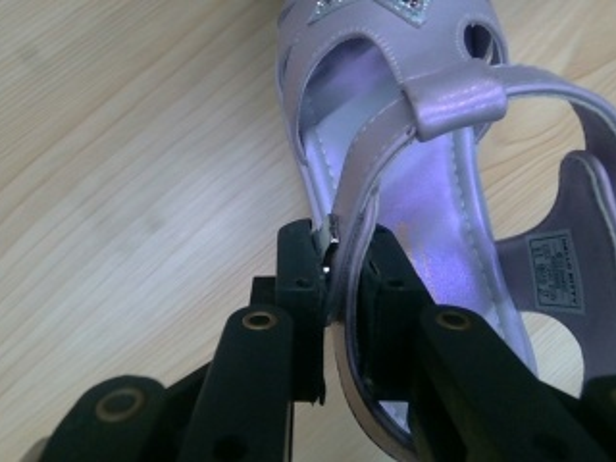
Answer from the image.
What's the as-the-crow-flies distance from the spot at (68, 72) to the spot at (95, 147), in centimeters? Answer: About 3.9 centimeters.
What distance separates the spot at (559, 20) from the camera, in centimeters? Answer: Depth: 19.9 centimeters.
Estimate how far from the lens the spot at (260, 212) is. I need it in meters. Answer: It's roughly 0.188 meters from the lens.
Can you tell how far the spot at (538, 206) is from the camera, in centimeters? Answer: Depth: 19.2 centimeters.
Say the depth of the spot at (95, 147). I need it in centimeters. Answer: Depth: 18.8 centimeters.
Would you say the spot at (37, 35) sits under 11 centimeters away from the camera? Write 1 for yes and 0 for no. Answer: 0
